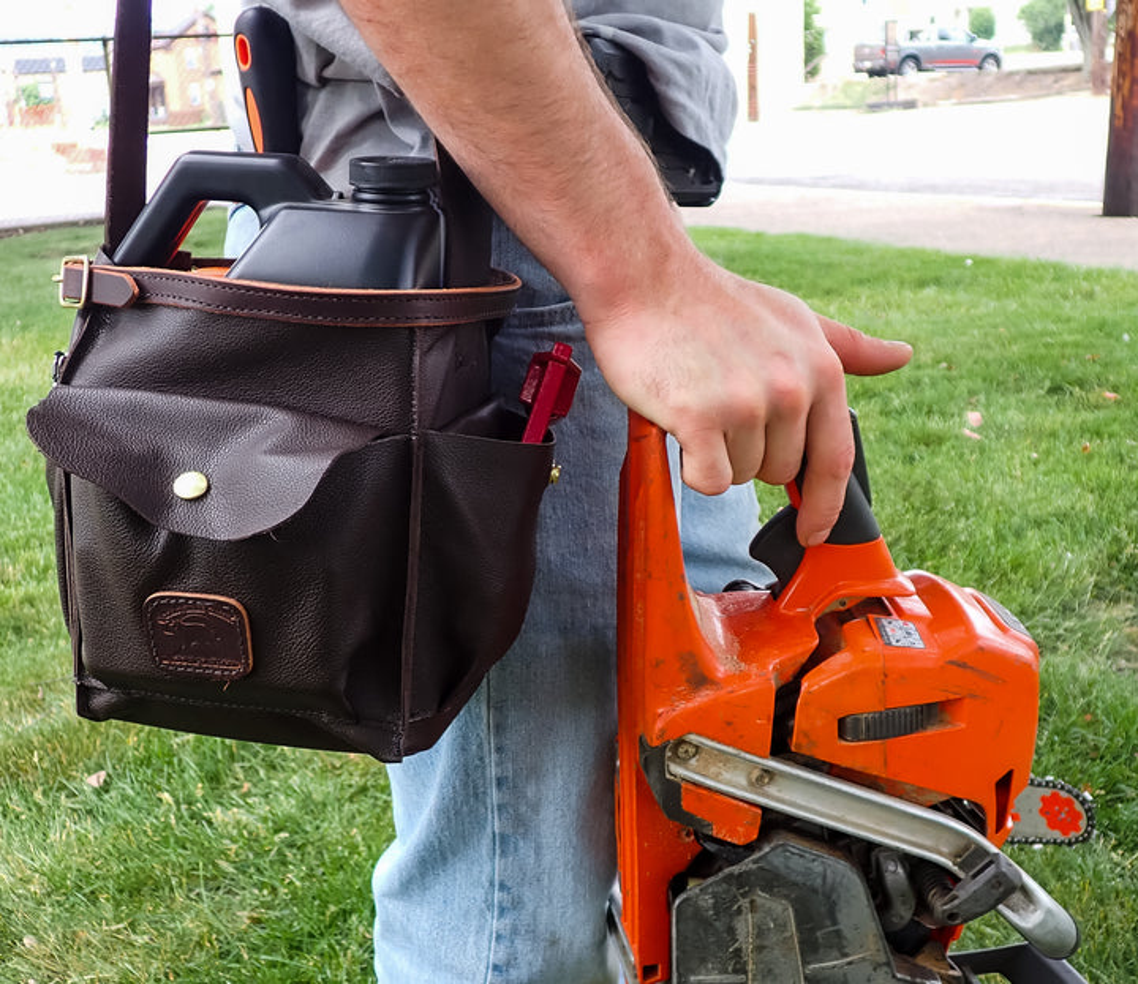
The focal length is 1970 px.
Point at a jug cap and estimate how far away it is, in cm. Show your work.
Pixel: (392, 174)
Opposite edges: (348, 172), (437, 174)
Size in pixels = sqrt((437 - 348)**2 + (174 - 172)**2) = 89 px
True size ~ 5.3 cm
Distance = focal length * true size / size in pixels = 1970 * 5.3 / 89 = 117.3 cm
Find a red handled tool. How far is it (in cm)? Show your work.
Pixel: (549, 389)
Opposite edges: (531, 443), (563, 343)
Size in pixels = sqrt((563 - 531)**2 + (443 - 343)**2) = 105 px
True size ~ 6.6 cm
Distance = focal length * true size / size in pixels = 1970 * 6.6 / 105 = 123.8 cm
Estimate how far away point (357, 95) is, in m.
1.353
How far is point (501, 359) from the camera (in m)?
1.344
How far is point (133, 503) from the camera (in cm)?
116.2
